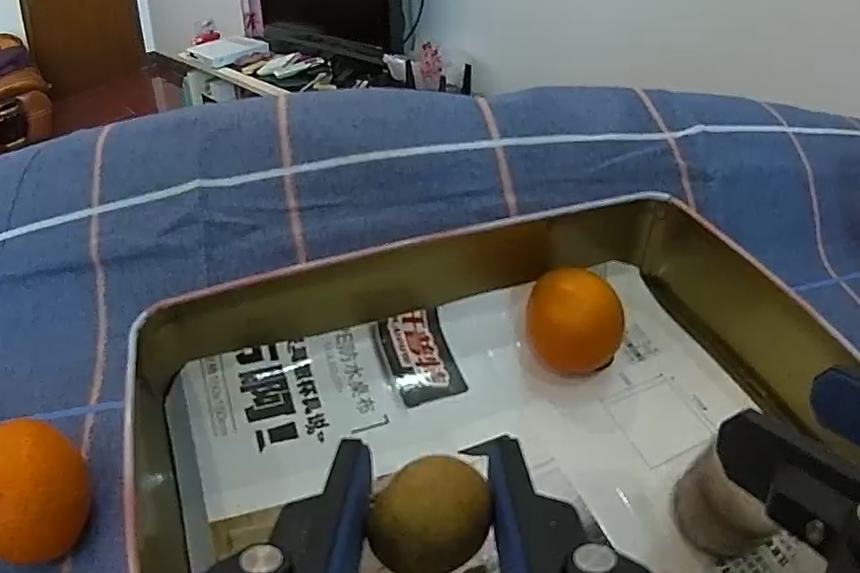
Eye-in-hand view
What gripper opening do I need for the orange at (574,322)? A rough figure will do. 0.04m
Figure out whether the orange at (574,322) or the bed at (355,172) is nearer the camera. the orange
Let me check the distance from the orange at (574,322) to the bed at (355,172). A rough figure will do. 0.11m
